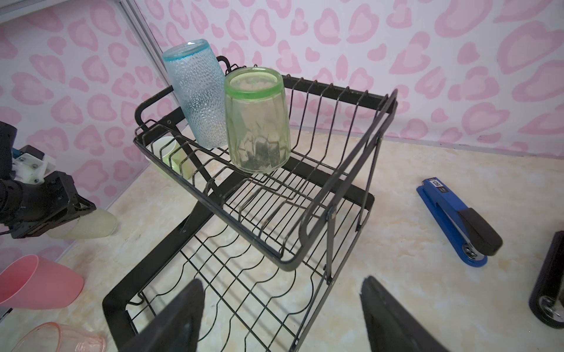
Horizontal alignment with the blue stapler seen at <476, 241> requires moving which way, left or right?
Relative to the gripper, the blue stapler seen at <476, 241> is on the right.
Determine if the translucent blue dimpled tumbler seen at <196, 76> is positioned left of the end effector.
Yes.
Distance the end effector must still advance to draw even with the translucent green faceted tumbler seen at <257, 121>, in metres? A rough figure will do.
Depth-wise, along the approach, the translucent green faceted tumbler seen at <257, 121> lies in front of the fingers by 0.14 metres.
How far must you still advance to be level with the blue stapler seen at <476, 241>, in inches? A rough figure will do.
The forward distance from the fingertips along the approach axis to the blue stapler seen at <476, 241> is 6 inches.
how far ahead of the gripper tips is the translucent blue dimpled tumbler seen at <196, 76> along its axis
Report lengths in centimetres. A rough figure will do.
Ignoring sideways offset, the translucent blue dimpled tumbler seen at <196, 76> is ahead of the fingertips along the tool axis by 20 centimetres.
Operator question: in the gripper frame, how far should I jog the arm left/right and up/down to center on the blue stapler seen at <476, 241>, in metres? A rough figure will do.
The alignment correction needed for the blue stapler seen at <476, 241> in the tool frame is 0.30 metres to the right and 0.13 metres down.
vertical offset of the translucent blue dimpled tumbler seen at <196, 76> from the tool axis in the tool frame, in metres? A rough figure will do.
In gripper coordinates, the vertical correction needed to align with the translucent blue dimpled tumbler seen at <196, 76> is 0.08 metres up.
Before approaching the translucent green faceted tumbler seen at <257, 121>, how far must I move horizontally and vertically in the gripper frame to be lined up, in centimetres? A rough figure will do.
To center the translucent green faceted tumbler seen at <257, 121> on the tool axis, the gripper moves 2 centimetres to the left and 4 centimetres up.
